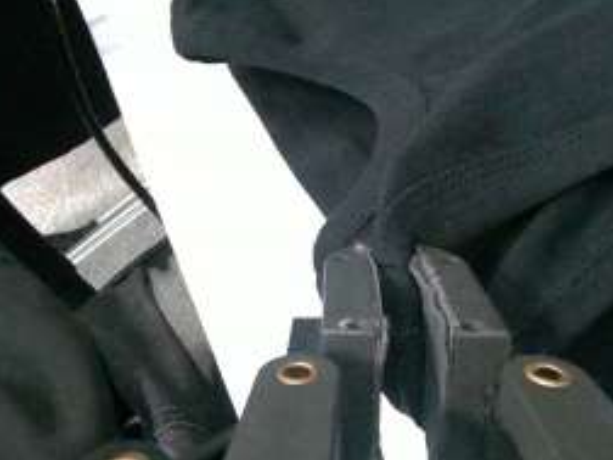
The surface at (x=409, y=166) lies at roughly 120 millimetres from the camera.
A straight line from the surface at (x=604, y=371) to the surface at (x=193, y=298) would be 147 millimetres long.
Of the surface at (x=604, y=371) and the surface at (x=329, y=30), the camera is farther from the surface at (x=329, y=30).
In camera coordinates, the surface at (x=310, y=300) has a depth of 180 millimetres.
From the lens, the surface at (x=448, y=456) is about 75 millimetres away.
